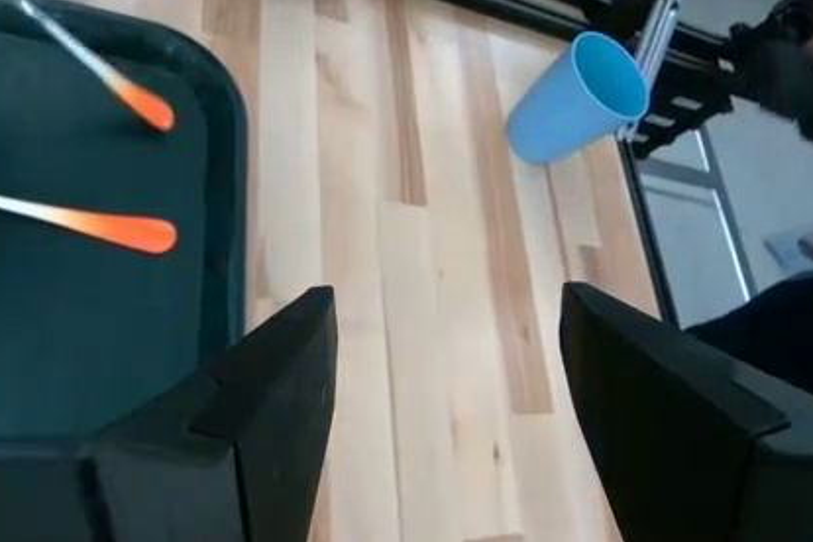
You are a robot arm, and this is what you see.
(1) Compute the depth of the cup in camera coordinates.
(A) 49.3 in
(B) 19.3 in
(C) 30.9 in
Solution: (B)
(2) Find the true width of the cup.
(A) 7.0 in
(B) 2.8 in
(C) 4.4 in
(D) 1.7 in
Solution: (B)
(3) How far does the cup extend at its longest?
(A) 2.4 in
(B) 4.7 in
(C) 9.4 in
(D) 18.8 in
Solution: (B)
